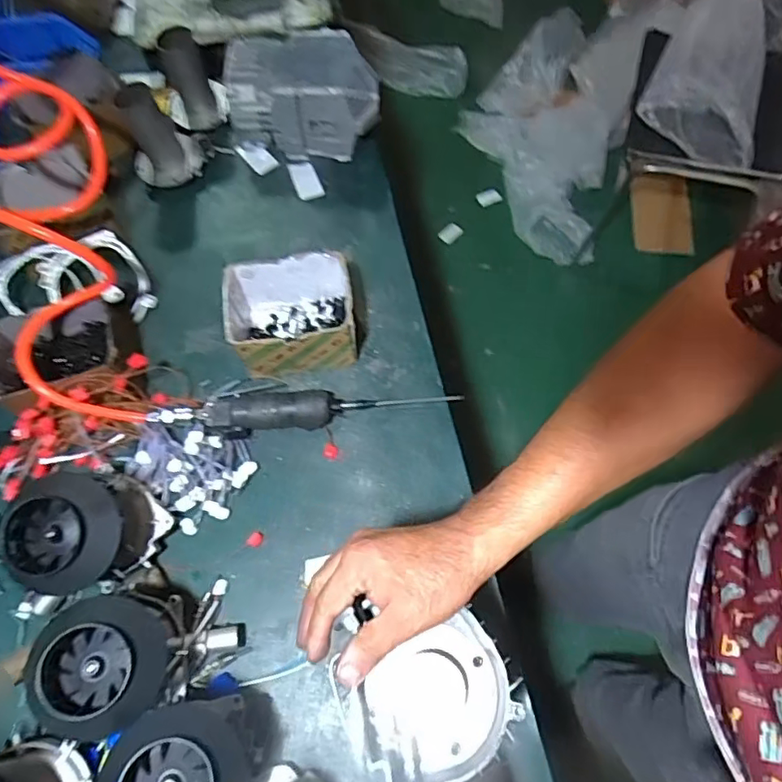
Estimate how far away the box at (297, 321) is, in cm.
70.4
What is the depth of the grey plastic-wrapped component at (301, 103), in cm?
82.4
